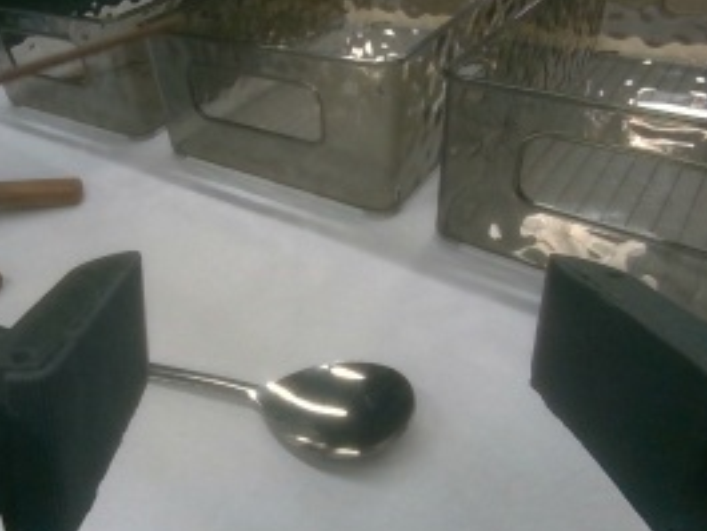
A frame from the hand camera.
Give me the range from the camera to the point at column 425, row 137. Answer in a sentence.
The camera sees the point at column 425, row 137 at a depth of 11.2 in.
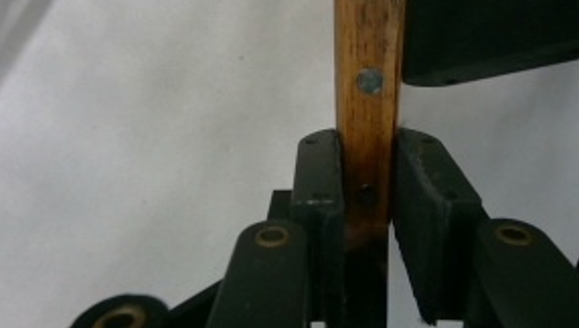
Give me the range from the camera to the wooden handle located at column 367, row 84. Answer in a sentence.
The camera sees the wooden handle located at column 367, row 84 at a depth of 3.4 in.
